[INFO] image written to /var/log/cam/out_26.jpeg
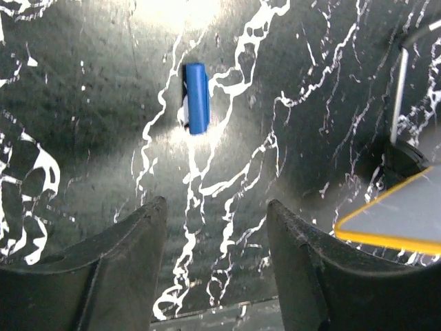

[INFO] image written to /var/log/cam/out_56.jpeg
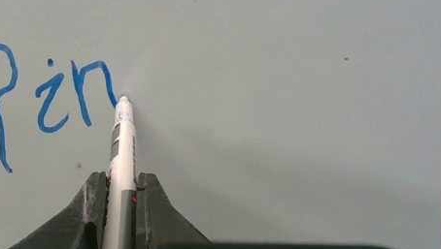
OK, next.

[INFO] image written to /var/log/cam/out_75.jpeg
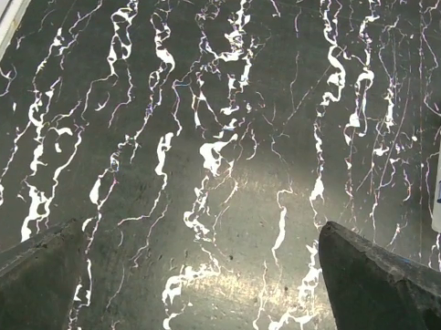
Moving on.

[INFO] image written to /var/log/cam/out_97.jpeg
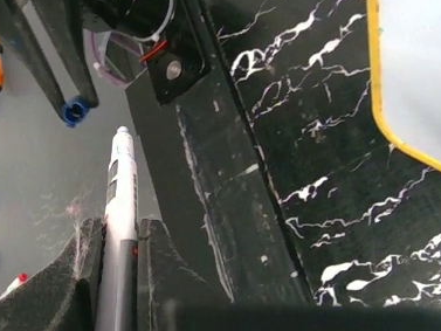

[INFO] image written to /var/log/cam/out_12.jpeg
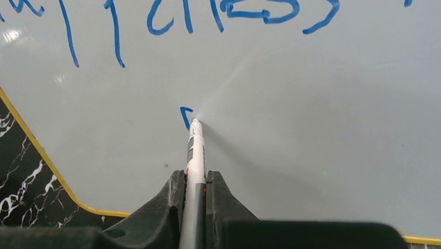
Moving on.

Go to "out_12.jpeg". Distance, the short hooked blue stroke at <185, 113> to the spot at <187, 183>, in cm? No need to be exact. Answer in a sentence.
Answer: As the crow flies, the short hooked blue stroke at <185, 113> to the spot at <187, 183> is 8 centimetres.
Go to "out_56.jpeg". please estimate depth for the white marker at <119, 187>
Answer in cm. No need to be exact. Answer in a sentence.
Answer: From where the picture was taken, the white marker at <119, 187> is about 12 centimetres away.
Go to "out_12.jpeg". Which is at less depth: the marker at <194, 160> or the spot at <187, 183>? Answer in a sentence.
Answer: Out of the marker at <194, 160> and the spot at <187, 183>, closest to the camera is the spot at <187, 183>.
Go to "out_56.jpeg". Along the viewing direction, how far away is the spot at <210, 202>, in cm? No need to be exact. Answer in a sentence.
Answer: In camera coordinates, the spot at <210, 202> has a depth of 22 centimetres.
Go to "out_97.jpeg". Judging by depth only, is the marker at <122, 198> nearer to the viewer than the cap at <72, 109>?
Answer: Yes
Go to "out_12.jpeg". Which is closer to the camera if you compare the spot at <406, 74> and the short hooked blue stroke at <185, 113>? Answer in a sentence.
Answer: From the camera's viewpoint, the closer of the spot at <406, 74> and the short hooked blue stroke at <185, 113> is the spot at <406, 74>.
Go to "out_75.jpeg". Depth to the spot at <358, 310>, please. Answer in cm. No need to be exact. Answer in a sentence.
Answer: The scene depth at the spot at <358, 310> is 11 centimetres.
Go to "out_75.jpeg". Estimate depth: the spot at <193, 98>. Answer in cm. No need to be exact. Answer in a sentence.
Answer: The spot at <193, 98> has a depth from the camera of 46 centimetres.
